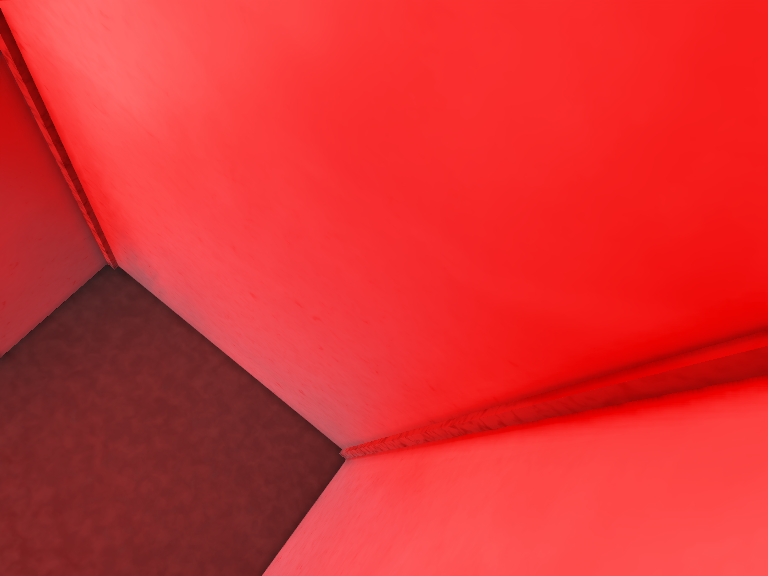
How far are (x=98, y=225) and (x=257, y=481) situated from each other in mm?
1023

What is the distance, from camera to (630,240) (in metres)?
0.50

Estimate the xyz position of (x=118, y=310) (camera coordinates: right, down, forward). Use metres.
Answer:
(-0.976, 0.083, 2.073)

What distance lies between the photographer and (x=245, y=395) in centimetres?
209.8

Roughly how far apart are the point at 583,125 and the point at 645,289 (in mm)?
182

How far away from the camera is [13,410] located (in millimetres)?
1884

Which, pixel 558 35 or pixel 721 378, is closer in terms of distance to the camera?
pixel 558 35

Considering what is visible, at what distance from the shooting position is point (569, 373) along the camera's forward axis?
28.66 inches

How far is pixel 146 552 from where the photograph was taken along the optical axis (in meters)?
1.86

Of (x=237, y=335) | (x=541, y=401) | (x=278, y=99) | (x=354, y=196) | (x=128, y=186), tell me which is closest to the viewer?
(x=278, y=99)

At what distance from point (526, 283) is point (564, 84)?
263 mm

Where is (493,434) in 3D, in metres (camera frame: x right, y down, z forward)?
(0.189, 0.253, 0.973)

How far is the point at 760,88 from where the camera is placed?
0.34 metres

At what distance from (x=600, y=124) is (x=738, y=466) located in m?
0.29

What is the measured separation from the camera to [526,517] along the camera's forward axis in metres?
0.68

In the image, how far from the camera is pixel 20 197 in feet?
4.68

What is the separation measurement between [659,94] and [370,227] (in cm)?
43.1

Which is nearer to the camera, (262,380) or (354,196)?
(354,196)

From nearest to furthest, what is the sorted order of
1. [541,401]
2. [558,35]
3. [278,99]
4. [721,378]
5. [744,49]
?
[744,49] → [558,35] → [721,378] → [278,99] → [541,401]

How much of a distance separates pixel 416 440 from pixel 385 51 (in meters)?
1.00

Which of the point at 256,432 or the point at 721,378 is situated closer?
the point at 721,378

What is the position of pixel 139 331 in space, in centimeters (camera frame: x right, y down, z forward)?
(-89.7, 16.0, 207.0)

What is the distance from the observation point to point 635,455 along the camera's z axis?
58.0cm
